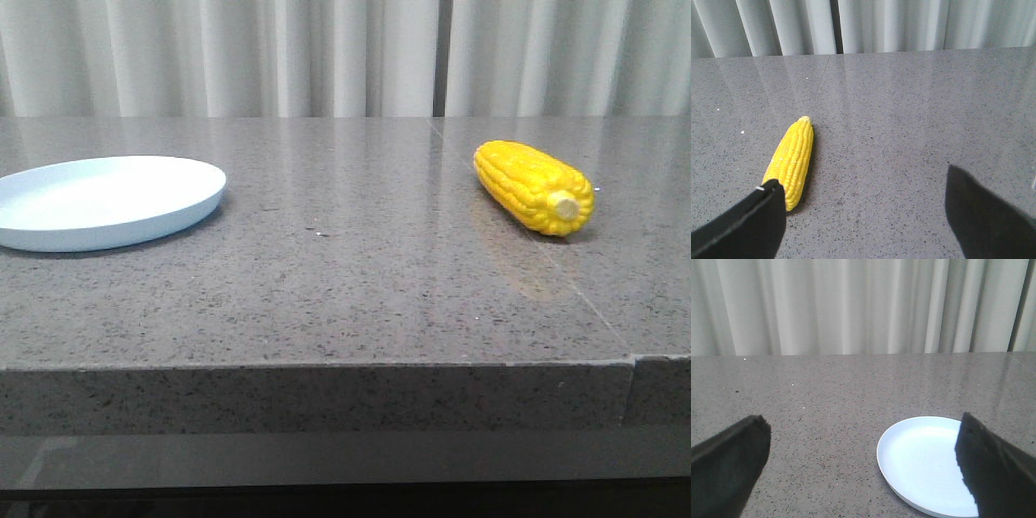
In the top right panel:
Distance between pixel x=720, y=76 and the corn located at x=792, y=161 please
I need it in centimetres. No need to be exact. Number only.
44
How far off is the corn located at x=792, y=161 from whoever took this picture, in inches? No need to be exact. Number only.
14
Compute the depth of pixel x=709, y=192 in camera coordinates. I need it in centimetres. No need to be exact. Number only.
37
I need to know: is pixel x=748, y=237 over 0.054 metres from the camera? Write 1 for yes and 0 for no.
1
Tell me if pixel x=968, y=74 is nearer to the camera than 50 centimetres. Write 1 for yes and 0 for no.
0
